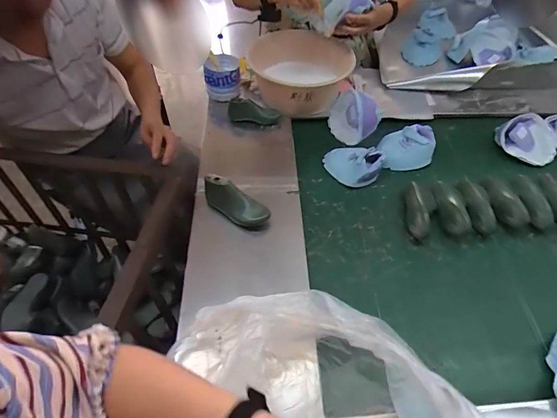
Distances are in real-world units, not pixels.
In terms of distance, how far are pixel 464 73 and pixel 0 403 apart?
1221mm

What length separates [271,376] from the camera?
24.56 inches

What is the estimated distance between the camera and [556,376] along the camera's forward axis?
0.602 metres

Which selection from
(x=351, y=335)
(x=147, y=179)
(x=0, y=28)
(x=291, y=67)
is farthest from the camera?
(x=291, y=67)

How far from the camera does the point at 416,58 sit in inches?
49.69

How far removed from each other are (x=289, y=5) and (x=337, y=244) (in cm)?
71.7

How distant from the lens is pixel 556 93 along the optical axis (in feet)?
3.773

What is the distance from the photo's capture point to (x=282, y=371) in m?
0.632

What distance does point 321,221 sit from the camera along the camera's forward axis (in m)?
0.869

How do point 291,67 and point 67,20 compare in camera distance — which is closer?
point 67,20

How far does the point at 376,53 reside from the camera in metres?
1.334

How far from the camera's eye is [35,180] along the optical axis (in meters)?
1.027

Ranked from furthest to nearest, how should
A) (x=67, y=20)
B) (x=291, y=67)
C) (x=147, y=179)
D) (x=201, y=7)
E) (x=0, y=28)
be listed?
1. (x=201, y=7)
2. (x=291, y=67)
3. (x=147, y=179)
4. (x=67, y=20)
5. (x=0, y=28)

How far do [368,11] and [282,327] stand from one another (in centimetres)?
83.2

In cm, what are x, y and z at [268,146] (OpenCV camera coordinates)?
(-2.5, -17.2, 102.7)

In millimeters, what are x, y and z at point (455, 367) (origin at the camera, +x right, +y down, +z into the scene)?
(322, 288, 657)

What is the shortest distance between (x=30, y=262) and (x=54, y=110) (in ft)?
1.444

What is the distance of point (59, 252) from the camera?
44.42 inches

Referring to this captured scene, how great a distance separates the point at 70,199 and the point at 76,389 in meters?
0.878

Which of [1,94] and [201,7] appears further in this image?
[201,7]

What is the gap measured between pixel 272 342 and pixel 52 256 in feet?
2.687

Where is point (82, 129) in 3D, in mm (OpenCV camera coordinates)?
(-480, -195, 940)

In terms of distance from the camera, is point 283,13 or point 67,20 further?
point 283,13
